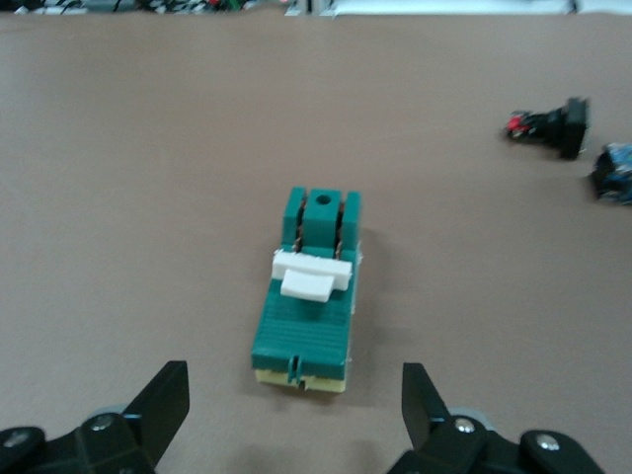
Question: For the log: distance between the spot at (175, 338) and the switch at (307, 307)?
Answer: about 0.081 meters

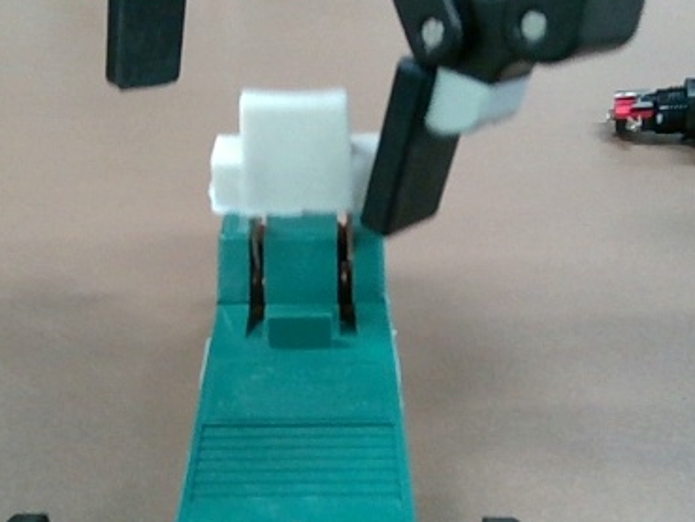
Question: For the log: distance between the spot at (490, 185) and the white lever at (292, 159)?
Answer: about 0.158 meters

